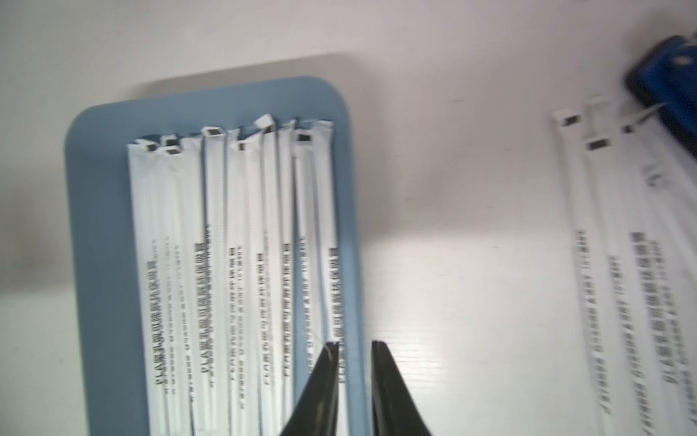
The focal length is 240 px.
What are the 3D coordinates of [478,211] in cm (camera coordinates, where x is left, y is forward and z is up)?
(-8.9, 16.6, 0.4)

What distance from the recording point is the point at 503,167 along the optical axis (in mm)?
164

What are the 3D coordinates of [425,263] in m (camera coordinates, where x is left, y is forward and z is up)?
(-0.054, 0.170, -0.030)

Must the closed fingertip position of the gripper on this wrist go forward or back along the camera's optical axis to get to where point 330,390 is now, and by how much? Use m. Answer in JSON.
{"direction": "back", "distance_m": 0.024}

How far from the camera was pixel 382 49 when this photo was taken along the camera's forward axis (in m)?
0.171

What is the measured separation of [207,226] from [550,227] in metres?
0.239

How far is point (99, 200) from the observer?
17.3cm

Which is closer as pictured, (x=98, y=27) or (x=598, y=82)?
(x=598, y=82)

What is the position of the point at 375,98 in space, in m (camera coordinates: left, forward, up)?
(-0.019, 0.172, 0.078)

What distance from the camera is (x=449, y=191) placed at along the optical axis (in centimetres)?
16.8

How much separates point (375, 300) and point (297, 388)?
0.083m

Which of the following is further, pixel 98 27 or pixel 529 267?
pixel 98 27

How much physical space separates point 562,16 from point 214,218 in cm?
27.0

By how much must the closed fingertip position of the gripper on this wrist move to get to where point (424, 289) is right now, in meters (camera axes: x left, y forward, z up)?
(-0.053, 0.076, 0.004)

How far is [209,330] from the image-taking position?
181 mm

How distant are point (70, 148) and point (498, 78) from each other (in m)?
0.287

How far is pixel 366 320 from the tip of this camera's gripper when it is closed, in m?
0.084

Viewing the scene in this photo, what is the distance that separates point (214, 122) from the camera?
0.587ft

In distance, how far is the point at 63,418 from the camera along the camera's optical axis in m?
0.202

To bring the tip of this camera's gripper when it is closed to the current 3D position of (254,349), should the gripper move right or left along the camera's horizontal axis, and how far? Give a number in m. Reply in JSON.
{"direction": "left", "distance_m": 0.069}

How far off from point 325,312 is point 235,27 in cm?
20.6

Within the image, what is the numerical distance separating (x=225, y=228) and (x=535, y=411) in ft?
0.805

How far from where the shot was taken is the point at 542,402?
6.45 inches

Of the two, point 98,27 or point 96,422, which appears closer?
point 96,422

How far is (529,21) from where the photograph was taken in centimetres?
16.2
